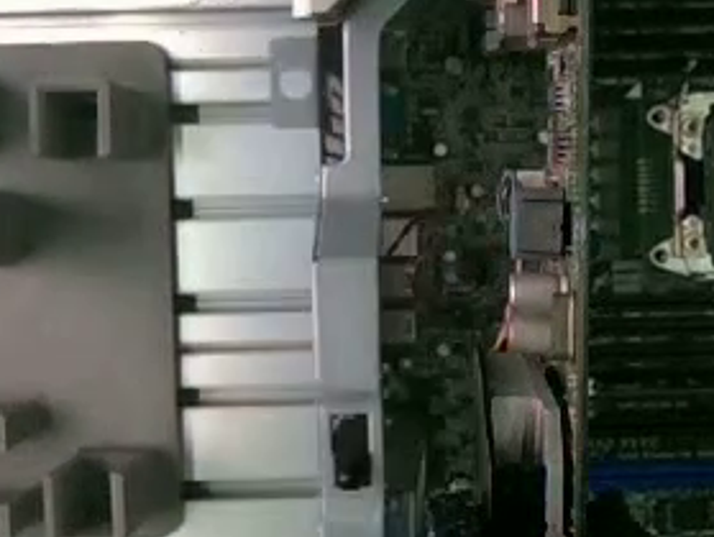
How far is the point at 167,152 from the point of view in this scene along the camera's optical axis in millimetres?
434

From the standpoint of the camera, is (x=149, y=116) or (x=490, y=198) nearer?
(x=490, y=198)

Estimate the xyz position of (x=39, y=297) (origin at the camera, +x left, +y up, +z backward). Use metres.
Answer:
(0.131, -0.012, -0.441)

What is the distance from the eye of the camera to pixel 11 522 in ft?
1.395

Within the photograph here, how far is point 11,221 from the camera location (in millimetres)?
433

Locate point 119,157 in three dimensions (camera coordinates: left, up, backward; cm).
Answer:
(9.2, 4.4, -40.7)

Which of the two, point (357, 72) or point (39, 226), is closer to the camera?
point (357, 72)

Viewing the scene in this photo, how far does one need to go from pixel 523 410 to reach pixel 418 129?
0.268 m

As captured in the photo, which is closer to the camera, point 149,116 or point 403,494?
point 403,494

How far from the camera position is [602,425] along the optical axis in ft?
1.317

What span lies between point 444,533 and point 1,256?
32.8cm

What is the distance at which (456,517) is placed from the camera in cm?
14.5

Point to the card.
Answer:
(551, 267)

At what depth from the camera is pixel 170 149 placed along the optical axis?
1.423 ft

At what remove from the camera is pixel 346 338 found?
260 mm

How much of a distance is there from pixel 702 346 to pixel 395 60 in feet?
0.555

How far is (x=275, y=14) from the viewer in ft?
1.401

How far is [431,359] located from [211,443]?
0.105m
